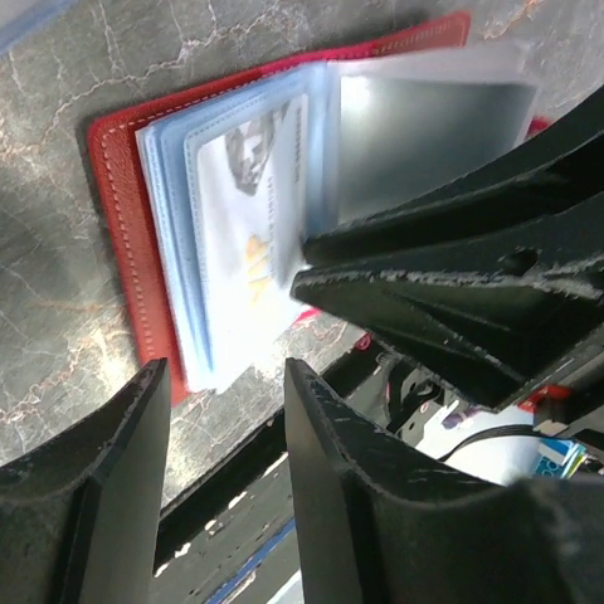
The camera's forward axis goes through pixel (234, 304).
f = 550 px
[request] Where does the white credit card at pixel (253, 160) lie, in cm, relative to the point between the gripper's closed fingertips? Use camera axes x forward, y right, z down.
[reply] (1.6, 0.8, -6.2)
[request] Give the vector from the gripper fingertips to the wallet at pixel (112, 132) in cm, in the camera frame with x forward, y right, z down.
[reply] (-0.9, -2.9, -6.2)
